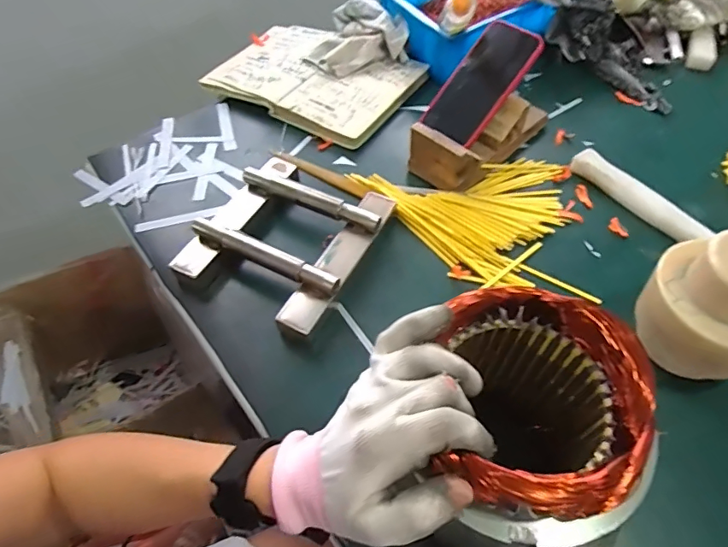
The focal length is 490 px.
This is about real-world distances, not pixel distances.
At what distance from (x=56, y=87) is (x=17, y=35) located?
0.158m

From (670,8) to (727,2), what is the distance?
90mm

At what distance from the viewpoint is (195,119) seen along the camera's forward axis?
67.0 centimetres

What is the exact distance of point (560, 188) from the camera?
0.595m

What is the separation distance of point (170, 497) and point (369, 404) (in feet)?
0.547

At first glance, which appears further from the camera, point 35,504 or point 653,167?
point 653,167

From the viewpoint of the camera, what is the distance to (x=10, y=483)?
1.085 ft

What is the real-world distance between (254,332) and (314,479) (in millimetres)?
238

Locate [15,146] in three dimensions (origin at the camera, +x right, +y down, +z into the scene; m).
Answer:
(-1.087, -0.396, 1.515)

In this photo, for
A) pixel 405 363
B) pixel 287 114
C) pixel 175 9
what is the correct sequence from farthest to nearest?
pixel 175 9
pixel 287 114
pixel 405 363

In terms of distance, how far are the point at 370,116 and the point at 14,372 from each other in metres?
0.753

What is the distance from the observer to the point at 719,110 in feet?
2.222

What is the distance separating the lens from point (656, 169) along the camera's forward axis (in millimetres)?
629

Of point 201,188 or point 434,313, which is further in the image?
point 201,188

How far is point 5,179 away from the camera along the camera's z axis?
1593 millimetres

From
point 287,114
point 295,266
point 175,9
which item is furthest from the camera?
point 175,9

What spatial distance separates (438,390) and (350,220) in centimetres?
30.8

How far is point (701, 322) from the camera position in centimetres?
39.3

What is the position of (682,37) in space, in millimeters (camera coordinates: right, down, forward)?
(499, -370, 760)

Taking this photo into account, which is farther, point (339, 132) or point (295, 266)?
point (339, 132)

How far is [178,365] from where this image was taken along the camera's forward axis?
1078mm

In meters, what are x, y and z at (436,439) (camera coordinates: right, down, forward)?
(0.036, 0.082, 0.240)

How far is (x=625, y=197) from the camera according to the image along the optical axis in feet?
1.876
